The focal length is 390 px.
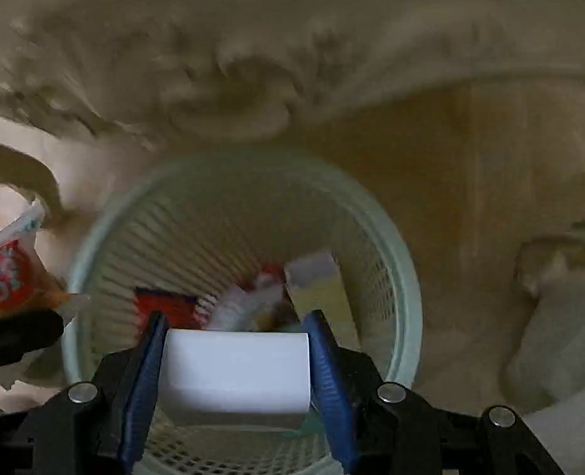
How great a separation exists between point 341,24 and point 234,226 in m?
0.23

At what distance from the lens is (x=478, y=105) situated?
1.596 ft

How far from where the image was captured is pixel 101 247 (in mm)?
269

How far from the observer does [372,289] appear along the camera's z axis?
0.27m

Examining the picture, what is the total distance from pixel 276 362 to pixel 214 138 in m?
0.14

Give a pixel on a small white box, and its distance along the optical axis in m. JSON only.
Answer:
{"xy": [234, 370], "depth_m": 0.101}

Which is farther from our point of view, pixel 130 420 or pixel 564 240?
pixel 564 240

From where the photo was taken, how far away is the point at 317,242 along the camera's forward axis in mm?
319

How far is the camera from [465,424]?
0.244 feet

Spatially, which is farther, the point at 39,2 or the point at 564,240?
the point at 564,240

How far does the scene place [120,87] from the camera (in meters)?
0.16

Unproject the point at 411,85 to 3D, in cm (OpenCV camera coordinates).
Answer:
(5.4, -6.6, 15.5)

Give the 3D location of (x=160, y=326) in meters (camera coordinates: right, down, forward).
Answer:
(-0.039, 0.027, 0.107)

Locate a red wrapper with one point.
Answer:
(165, 305)

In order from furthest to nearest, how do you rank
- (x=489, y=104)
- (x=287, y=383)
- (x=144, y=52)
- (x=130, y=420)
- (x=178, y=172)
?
(x=489, y=104)
(x=178, y=172)
(x=144, y=52)
(x=287, y=383)
(x=130, y=420)

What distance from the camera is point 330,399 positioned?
0.284ft

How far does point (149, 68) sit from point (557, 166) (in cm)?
54.2

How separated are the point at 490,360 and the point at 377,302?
0.24 metres

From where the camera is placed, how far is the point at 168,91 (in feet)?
0.54

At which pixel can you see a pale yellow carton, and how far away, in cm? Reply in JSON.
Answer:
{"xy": [321, 293], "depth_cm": 33.0}
